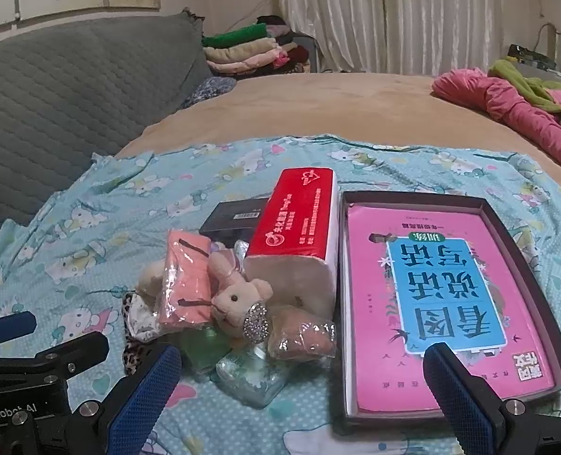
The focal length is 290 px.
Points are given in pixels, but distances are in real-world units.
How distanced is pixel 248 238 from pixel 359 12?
111.54 inches

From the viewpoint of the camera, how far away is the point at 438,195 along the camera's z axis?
38.1cm

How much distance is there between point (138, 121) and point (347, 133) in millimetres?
841

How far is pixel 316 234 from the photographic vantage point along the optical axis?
0.849 feet

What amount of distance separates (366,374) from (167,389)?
182mm

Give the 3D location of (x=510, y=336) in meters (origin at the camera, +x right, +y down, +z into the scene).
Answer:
(0.232, 0.105, 0.214)

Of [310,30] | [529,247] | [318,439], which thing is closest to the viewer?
[318,439]

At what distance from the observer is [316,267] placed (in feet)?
0.775

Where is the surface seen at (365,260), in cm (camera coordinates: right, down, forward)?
(9.9, 3.8, 32.9)

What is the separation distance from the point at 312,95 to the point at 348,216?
87.8 cm

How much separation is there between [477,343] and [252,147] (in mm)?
603

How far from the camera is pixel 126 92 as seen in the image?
971 millimetres

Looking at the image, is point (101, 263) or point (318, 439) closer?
point (318, 439)

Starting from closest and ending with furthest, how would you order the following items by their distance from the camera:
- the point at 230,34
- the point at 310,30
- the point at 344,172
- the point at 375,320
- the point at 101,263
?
the point at 375,320 → the point at 101,263 → the point at 344,172 → the point at 230,34 → the point at 310,30

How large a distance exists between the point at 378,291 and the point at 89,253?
45.3 cm

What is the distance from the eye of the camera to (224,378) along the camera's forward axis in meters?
0.221

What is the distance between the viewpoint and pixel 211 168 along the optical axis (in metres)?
0.621

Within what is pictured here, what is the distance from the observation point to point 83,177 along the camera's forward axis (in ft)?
2.264

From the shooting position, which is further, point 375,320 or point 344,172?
point 344,172

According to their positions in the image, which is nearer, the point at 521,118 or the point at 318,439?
the point at 318,439

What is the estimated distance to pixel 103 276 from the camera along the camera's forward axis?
1.219 ft

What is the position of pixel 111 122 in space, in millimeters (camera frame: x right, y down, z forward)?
(-613, -392, 885)

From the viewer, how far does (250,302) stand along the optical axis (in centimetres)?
22.2
